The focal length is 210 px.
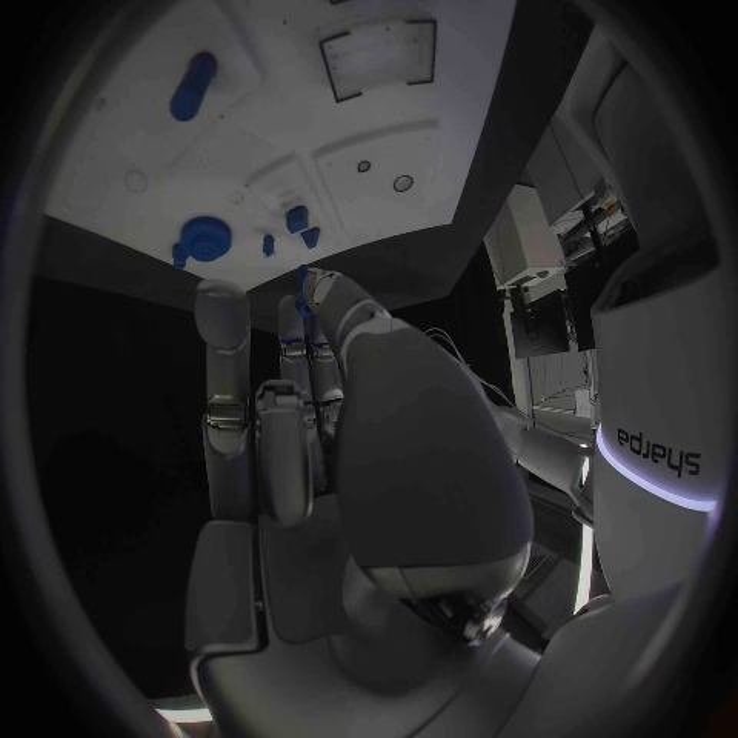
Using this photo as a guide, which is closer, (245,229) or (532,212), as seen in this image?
(245,229)

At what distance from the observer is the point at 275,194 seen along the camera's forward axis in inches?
6.60

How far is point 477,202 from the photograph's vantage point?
0.775 feet

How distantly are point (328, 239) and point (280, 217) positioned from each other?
79mm

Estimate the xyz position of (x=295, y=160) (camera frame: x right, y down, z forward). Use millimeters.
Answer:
(-61, -148, 142)

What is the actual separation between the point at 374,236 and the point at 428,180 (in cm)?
11.1

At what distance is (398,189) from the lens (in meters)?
0.197

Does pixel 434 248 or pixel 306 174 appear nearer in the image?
pixel 306 174

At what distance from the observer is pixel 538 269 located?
1.052m

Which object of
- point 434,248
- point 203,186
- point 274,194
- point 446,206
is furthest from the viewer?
point 434,248

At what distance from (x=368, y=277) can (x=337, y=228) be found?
181mm

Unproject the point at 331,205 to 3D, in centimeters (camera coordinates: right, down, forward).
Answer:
(-3.7, -14.8, 20.5)

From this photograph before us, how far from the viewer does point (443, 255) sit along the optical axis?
1.268ft

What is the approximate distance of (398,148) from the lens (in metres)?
0.147

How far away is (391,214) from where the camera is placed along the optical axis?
0.241 m

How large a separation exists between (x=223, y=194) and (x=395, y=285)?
0.411 metres

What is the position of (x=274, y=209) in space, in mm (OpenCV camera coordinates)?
(-97, -137, 186)

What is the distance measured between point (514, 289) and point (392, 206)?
5.719ft

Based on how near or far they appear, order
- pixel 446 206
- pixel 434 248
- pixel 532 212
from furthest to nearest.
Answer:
pixel 532 212
pixel 434 248
pixel 446 206

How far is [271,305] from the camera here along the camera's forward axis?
16.72 inches

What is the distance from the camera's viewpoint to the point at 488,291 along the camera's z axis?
53.22 inches

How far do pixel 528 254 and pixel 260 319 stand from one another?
4.961 ft

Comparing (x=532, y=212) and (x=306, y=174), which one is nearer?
(x=306, y=174)
